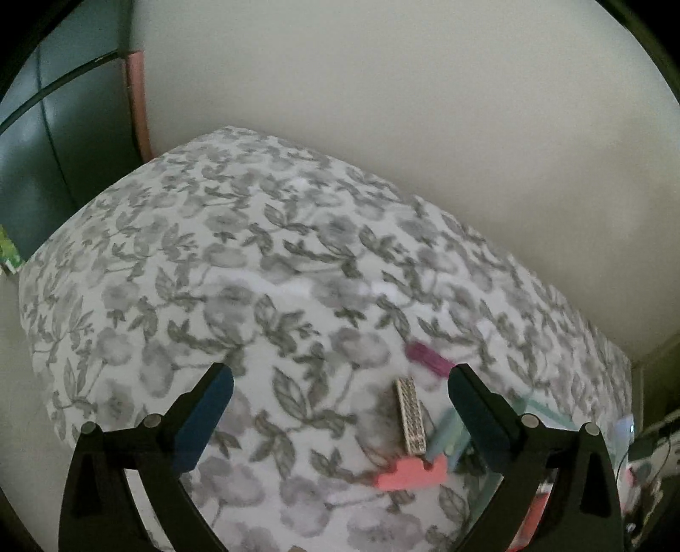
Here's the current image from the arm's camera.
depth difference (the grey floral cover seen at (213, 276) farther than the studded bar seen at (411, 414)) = 3 in
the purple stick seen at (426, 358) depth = 11 in
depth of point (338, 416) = 9 in
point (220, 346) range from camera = 10 in
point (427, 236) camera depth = 16 in
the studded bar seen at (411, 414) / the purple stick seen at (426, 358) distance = 3 in
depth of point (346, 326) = 11 in
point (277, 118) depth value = 21 in
